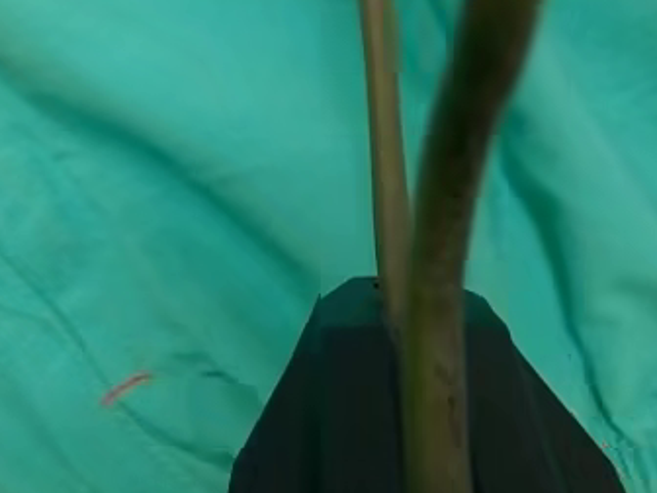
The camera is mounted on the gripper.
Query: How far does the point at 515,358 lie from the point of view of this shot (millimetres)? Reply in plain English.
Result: By my estimate, the point at 515,358 is 72 millimetres from the camera.
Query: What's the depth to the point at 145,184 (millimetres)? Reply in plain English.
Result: The point at 145,184 lies at roughly 132 millimetres from the camera.
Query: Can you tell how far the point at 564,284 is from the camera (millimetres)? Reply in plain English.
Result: Along the camera's viewing axis, the point at 564,284 is 130 millimetres out.
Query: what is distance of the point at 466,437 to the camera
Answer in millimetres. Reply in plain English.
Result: In camera coordinates, the point at 466,437 has a depth of 66 millimetres.
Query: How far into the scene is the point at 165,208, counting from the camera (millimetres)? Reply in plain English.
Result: The camera is separated from the point at 165,208 by 132 millimetres.
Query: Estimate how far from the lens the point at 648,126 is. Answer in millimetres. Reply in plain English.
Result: Measured from the camera, the point at 648,126 is 139 millimetres away.
